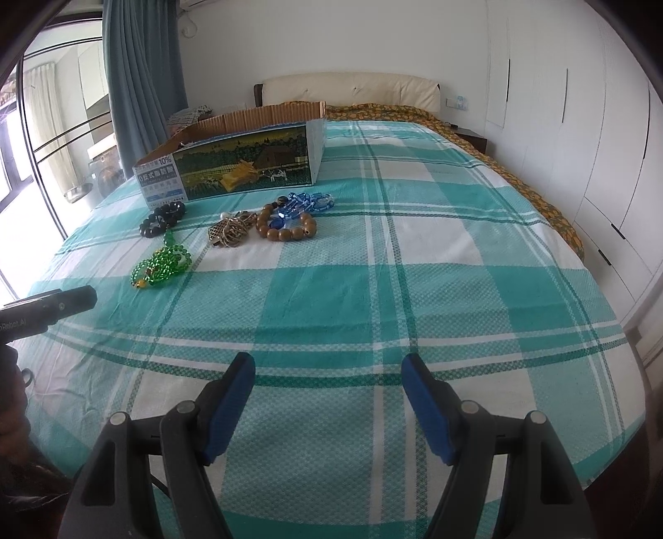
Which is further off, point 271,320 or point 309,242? point 309,242
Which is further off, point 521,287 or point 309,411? point 521,287
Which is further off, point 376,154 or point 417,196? point 376,154
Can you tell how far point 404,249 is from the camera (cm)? 20.6
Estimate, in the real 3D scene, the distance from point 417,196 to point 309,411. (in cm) 25.7
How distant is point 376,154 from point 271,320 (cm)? 35.8
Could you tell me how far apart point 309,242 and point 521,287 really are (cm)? 18.8
